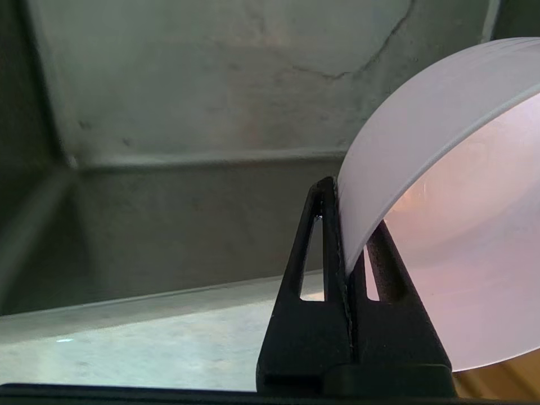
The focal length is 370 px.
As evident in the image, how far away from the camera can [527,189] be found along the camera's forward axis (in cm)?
15.2

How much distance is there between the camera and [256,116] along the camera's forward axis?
39.9 centimetres

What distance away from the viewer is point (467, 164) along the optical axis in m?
0.150

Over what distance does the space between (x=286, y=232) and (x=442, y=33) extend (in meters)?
0.328

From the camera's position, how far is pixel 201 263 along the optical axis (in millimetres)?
256

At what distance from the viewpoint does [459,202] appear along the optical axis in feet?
0.526

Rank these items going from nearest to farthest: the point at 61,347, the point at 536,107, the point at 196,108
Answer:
the point at 536,107
the point at 61,347
the point at 196,108

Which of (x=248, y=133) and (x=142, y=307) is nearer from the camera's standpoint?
(x=142, y=307)

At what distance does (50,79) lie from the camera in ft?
1.123

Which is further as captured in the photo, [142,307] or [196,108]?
[196,108]

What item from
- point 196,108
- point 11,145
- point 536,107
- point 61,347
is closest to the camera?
point 536,107

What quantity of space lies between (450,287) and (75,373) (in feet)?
0.705

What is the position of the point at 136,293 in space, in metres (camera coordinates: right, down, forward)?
(-0.080, 0.055, 0.228)

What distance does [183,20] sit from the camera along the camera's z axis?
1.153 ft

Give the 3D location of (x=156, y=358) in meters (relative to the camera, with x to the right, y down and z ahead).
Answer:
(-0.071, 0.098, 0.235)

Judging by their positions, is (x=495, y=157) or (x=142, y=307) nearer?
(x=495, y=157)

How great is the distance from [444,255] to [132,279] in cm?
18.6

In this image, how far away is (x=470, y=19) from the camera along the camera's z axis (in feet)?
1.394

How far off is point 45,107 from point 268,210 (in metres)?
0.223

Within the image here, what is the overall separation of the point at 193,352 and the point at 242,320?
3.7 centimetres

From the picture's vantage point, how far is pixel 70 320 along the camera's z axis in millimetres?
212

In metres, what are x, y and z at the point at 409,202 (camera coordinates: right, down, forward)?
(0.062, 0.000, 0.158)

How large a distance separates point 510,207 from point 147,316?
20.3cm
